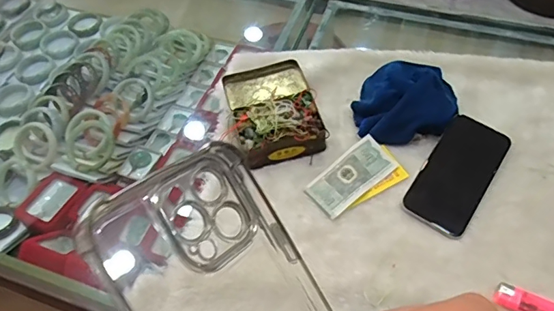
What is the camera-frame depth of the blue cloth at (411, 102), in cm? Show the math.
Opposite edges: (350, 105), (458, 105)
Physical size across the line of sight ≈ 13.9 cm
Apparent size = 458 - 350 = 108 px
Focal length ≈ 460 px
Distance from the camera = focal length × physical size / apparent size = 460 × 13.9 / 108 = 59.2 cm
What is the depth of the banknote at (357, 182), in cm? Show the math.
Opposite edges: (318, 205), (383, 149)
Physical size across the line of sight ≈ 10.4 cm
Apparent size = √((383 - 318)² + (205 - 149)²) = 86 px
Distance from the camera = focal length × physical size / apparent size = 460 × 10.4 / 86 = 55.6 cm
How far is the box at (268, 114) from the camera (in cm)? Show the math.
Opposite edges: (263, 66), (286, 160)
Physical size across the line of sight ≈ 12.8 cm
Apparent size = √((286 - 263)² + (160 - 66)²) = 97 px
Distance from the camera = focal length × physical size / apparent size = 460 × 12.8 / 97 = 60.7 cm
